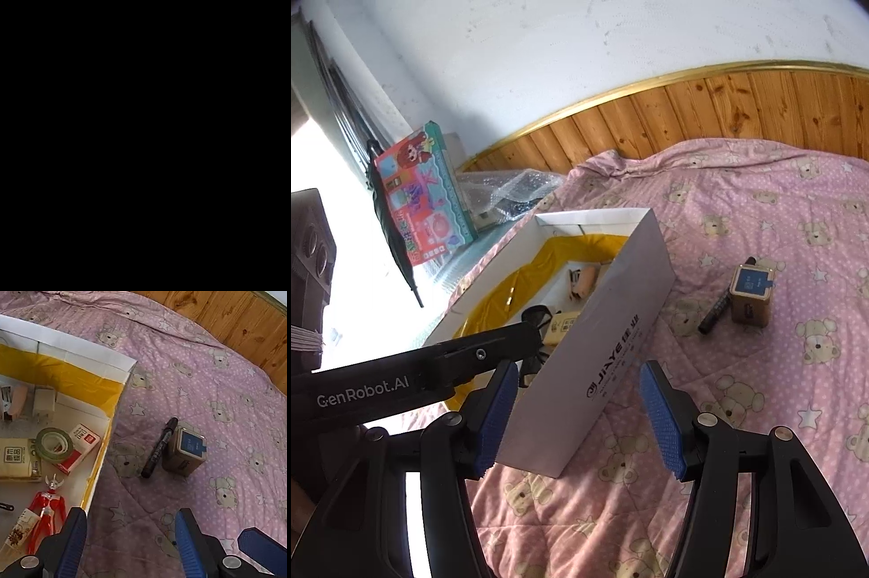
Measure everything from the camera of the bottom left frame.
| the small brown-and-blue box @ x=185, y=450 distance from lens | 13.5 inches |
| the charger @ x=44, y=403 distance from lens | 13.3 inches |
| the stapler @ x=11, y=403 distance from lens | 12.6 inches |
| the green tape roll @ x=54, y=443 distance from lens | 12.1 inches |
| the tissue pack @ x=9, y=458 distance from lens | 10.8 inches |
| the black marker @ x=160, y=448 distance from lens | 14.7 inches |
